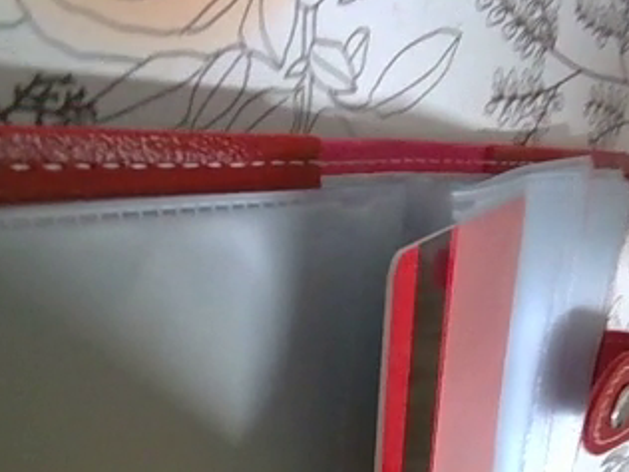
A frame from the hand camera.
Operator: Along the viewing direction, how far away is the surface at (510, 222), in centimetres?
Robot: About 11.7 centimetres from the camera.
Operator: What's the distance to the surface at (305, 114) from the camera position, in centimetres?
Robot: About 9.7 centimetres.
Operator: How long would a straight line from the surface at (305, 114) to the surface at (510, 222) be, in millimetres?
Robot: It's about 39 millimetres.
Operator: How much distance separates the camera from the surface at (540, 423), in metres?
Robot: The depth is 0.147 metres.
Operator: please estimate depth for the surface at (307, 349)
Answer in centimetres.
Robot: Depth: 10.1 centimetres.
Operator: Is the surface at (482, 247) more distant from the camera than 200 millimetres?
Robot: Nope
